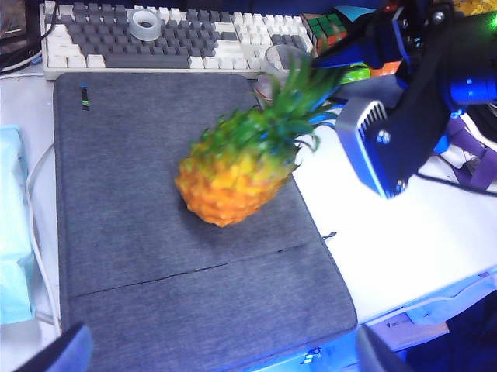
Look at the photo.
From where this photo was taken, how far away is the pineapple @ (x=234, y=170) (cm)? No need to be exact. Reply in plain English.
Measured from the camera, the pineapple @ (x=234, y=170) is 31 cm away.
Does the hand's line of travel pass the pineapple @ (x=234, y=170) at a distance of 4.5 cm or less? Reply YES or NO.
NO
